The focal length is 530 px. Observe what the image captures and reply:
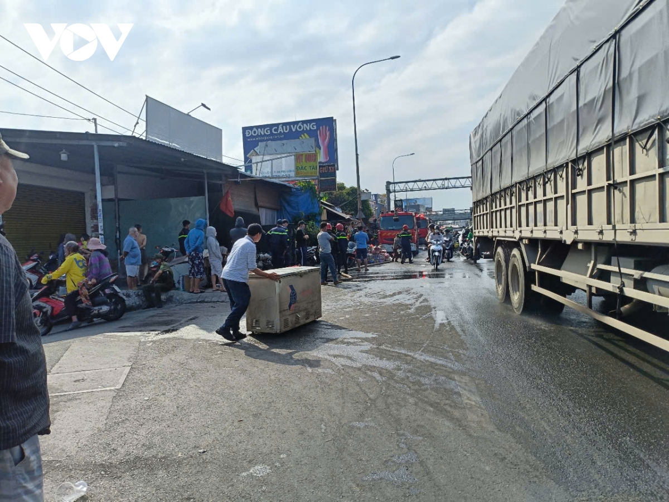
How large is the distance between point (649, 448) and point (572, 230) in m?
3.12

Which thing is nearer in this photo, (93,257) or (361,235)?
(93,257)

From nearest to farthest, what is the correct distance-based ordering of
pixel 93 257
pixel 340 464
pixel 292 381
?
pixel 340 464 < pixel 292 381 < pixel 93 257

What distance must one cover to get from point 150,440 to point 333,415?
4.78 ft

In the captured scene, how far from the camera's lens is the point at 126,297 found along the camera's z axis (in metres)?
11.0

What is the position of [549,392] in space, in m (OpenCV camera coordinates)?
(1.96, 1.29, 4.84)

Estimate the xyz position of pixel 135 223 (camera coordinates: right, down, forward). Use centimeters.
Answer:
(-666, -90, 1770)

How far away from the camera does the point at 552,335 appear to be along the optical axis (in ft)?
23.7

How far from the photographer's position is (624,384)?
496cm

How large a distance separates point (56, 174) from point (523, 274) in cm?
1370

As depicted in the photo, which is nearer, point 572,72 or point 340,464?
point 340,464

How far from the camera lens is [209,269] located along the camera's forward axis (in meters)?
14.7

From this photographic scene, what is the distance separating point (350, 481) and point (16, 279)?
2.32m

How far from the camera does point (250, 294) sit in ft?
25.0

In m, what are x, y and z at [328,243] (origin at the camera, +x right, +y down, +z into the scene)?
(-0.17, -0.20, 14.05)

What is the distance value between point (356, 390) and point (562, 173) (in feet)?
12.4

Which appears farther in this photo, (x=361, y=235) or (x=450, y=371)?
(x=361, y=235)

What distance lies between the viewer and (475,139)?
42.2 ft

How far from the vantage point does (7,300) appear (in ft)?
5.97

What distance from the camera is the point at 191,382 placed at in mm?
5535

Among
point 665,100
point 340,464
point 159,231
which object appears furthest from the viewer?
point 159,231

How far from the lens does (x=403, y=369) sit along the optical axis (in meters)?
5.77

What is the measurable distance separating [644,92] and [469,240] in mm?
23138
